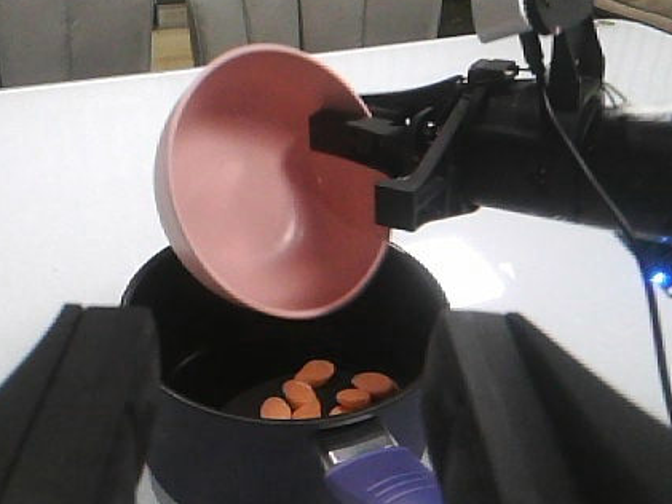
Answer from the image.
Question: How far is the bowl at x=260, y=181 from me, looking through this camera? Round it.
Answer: 16 inches

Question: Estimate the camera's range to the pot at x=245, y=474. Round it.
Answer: 14 inches

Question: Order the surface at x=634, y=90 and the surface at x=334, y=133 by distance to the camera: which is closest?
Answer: the surface at x=334, y=133

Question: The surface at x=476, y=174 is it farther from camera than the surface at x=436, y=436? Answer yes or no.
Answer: yes

